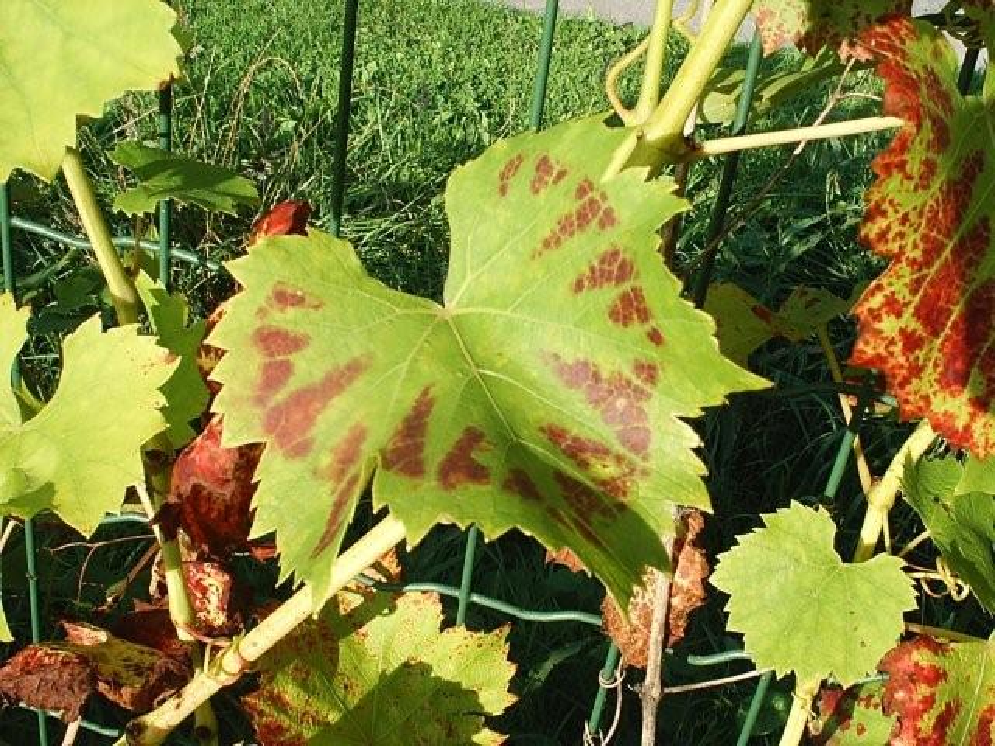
[request] What's the straight distance from the vine stem at column 792, row 135 over to the brown necrotic spot at column 308, row 409? Roughly is fine. Tell me briefly.
[reply] About 15 centimeters.
[request] What's the range from the camera to the brown necrotic spot at column 308, row 409? Roughly is fine. Tell me briefly.
[reply] Approximately 54 centimeters.
[request] What depth would a depth sensor at the camera report for the vine stem at column 792, row 135? Roughly is fine. Tell me briefly.
[reply] Looks like 56 centimeters.
